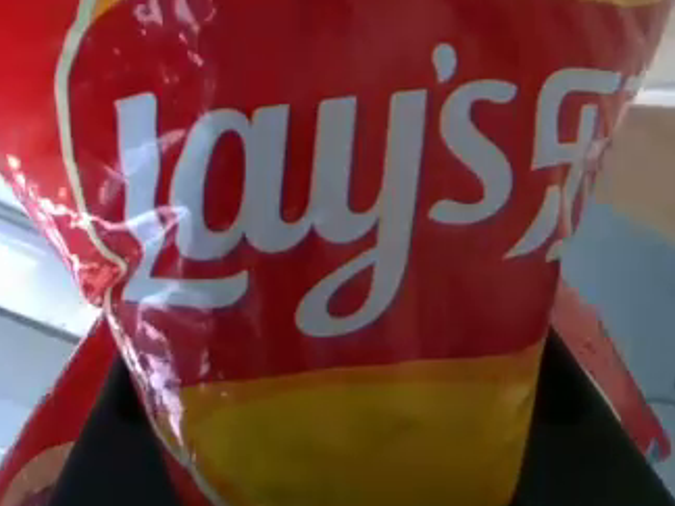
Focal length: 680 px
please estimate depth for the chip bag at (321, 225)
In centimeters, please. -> 5.9 centimeters
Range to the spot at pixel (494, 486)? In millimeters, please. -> 72 millimeters
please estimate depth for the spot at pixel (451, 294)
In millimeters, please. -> 64 millimeters
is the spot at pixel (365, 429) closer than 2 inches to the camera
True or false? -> false
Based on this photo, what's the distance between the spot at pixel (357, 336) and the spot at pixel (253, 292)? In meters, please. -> 0.010 meters
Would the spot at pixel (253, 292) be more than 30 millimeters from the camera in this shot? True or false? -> true
